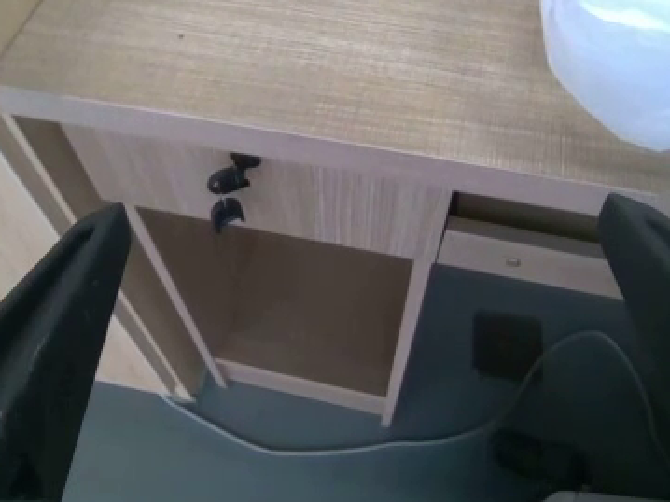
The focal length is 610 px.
> What's the distance to the point at (607, 353) from the camera position in cm? Just the number.
93.4
> What's the distance to the point at (491, 256) from the camera position in cm? Just the number.
42.9
> What's the distance to the point at (441, 185) from the camera position in cm? Just the number.
34.8
> What's the distance to the point at (60, 465) from the camera position in cm? Just the number.
8.9
> What's the distance to the point at (159, 409) from the camera position in cm? Just the number.
88.9
> What's the distance to the point at (185, 43) from the camera position in cm? Just the number.
37.1
> Give the depth of the point at (267, 15) relative to the camera. Give it in cm. Just the number.
38.6
> What's the distance between the point at (267, 15) and the point at (159, 409) in cm? Just the number.
67.2
